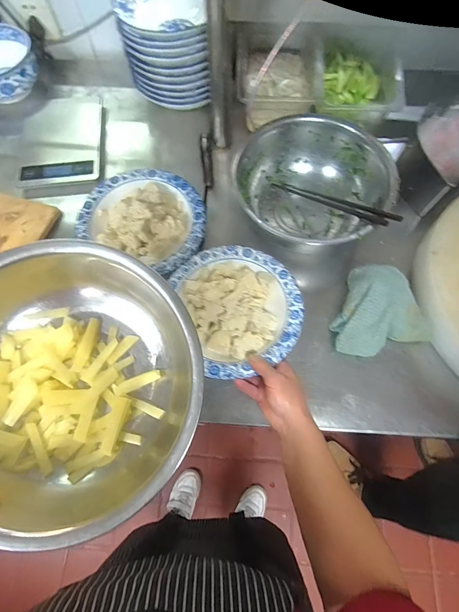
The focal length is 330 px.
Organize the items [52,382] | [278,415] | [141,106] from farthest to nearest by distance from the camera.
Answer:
[141,106]
[278,415]
[52,382]

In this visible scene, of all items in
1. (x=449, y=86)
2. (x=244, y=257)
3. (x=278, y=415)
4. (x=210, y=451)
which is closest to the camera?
(x=278, y=415)

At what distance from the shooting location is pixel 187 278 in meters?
0.536

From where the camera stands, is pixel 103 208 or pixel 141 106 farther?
pixel 141 106

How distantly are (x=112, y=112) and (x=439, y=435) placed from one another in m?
0.844

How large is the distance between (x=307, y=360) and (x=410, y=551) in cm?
105.6

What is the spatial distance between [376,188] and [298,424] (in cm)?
39.4

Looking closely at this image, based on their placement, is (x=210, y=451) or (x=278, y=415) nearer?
(x=278, y=415)

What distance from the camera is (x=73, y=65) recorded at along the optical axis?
2.592ft

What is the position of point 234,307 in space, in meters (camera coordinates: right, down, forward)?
(0.008, 0.003, 0.485)

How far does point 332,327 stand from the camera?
52.3 centimetres

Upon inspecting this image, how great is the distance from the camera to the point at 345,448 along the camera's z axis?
114.8 cm

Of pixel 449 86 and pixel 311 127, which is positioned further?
pixel 449 86

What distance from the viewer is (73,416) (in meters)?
0.368

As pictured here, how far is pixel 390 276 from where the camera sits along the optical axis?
19.15 inches

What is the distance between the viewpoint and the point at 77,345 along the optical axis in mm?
388

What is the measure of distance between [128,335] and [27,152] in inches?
18.84

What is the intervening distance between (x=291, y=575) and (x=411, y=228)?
0.627 meters

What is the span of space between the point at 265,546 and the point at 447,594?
49.71 inches

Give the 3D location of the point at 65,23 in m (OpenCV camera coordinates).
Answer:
(-0.358, -0.617, 0.721)

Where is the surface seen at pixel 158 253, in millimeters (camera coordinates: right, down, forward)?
(-119, -87, 549)

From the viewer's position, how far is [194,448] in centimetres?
119.8

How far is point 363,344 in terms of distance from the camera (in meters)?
0.490
